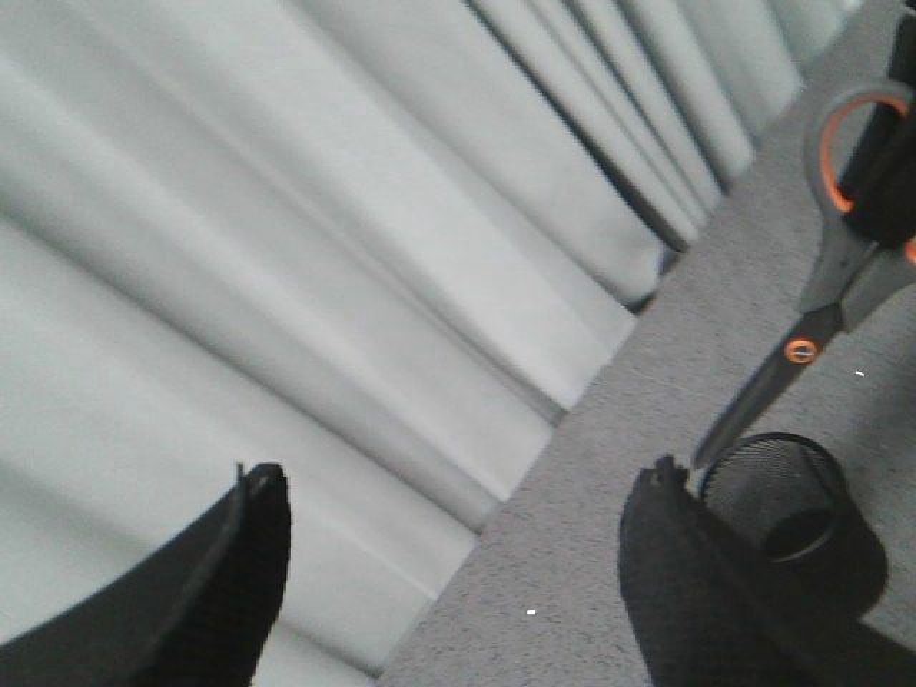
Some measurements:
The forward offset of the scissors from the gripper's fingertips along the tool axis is 6.6in.
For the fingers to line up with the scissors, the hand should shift 6.2in to the right.
